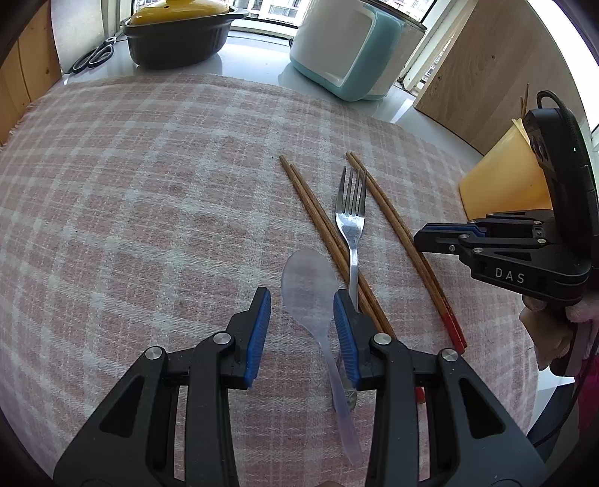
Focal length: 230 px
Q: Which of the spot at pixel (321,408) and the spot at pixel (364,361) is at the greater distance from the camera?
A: The spot at pixel (321,408)
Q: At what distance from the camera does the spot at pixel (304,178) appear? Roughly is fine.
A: Roughly 184 mm
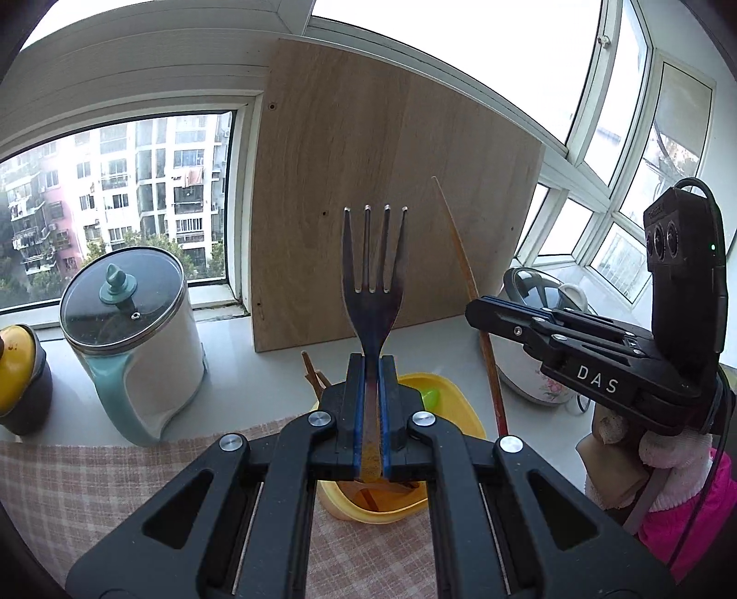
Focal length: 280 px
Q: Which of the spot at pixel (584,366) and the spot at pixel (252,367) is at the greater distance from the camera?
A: The spot at pixel (252,367)
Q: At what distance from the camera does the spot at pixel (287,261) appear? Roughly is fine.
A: Roughly 342 mm
